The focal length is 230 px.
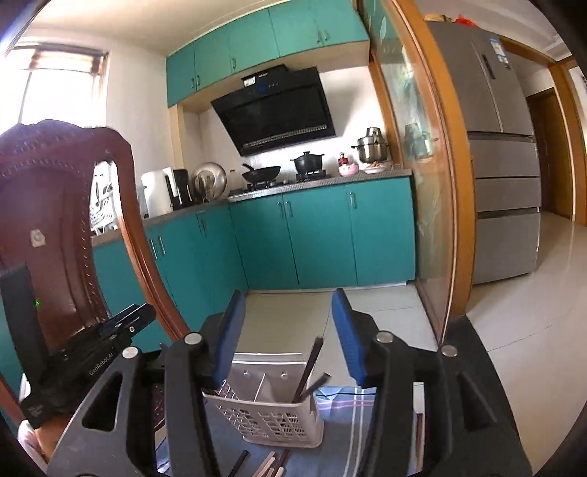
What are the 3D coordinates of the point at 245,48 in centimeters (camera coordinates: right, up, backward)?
(-35.8, 151.6, -131.1)

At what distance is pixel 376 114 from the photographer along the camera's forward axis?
1609mm

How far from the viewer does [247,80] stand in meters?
1.53

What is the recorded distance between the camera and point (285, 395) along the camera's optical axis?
0.28 metres

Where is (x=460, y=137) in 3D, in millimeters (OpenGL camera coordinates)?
(739, 436, -704)

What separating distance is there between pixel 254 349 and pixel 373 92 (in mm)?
2115

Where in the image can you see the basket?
[271, 418]

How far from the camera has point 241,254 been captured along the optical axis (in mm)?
1697

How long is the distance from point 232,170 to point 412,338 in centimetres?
199.3

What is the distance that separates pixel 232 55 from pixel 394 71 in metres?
1.25

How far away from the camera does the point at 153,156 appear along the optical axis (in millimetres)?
1507

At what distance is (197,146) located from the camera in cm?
202.0

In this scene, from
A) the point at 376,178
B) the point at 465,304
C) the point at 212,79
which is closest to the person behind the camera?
the point at 465,304

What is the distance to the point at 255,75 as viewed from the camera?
1485 mm

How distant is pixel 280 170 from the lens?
185.0 cm

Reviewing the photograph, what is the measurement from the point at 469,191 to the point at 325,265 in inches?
40.98

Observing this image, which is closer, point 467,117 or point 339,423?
point 339,423
